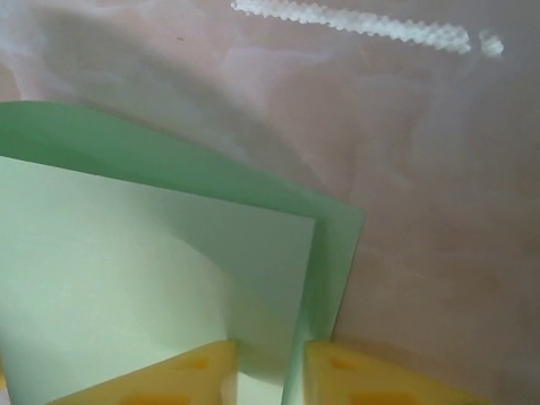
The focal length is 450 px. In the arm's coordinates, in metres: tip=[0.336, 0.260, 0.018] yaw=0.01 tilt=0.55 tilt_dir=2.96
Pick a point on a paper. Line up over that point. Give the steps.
Paper: pixel (133, 258)
Spot straight below the gripper: (272, 360)
Error right in the image ~ -0.032 m
Error up in the image ~ 0.019 m
Image right, in the arm's axes = (cos(yaw), sin(yaw)) = (cos(0.01), sin(0.01)) = (1.000, 0.010)
Image up, in the arm's axes = (-sin(yaw), cos(yaw)) = (-0.010, 1.000)
Move = error right * image right + error up * image up = -0.032 * (1.000, 0.010) + 0.019 * (-0.010, 1.000) = (-0.032, 0.019) m
New position = tip + move = (0.336, 0.260) + (-0.032, 0.019) = (0.304, 0.279) m
Length of the move = sqrt((-0.032)**2 + 0.019**2) = 0.037 m
Lined up before moving (within 0.02 m)? 0.037 >= 0.02, so no
